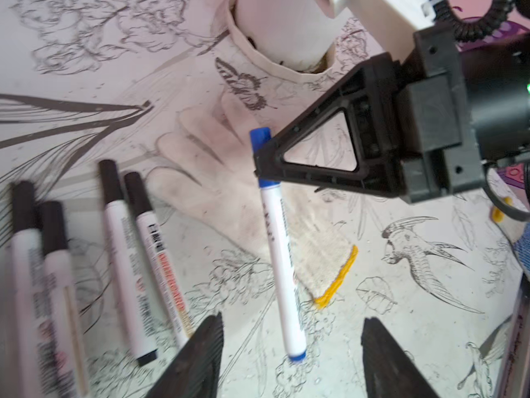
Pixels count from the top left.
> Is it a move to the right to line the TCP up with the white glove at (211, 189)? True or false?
false
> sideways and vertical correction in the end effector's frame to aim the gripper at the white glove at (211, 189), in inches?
To center the white glove at (211, 189) on the tool axis, the gripper moves 2.9 inches to the left and 1.4 inches down.
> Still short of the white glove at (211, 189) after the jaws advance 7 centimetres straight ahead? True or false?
true
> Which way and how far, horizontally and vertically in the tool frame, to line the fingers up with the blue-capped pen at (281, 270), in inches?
Move the gripper 0.3 inches to the left and 1.1 inches down.
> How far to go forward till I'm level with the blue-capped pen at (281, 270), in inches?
That'd be 2.1 inches.
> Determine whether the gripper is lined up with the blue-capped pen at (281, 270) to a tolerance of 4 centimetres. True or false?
true
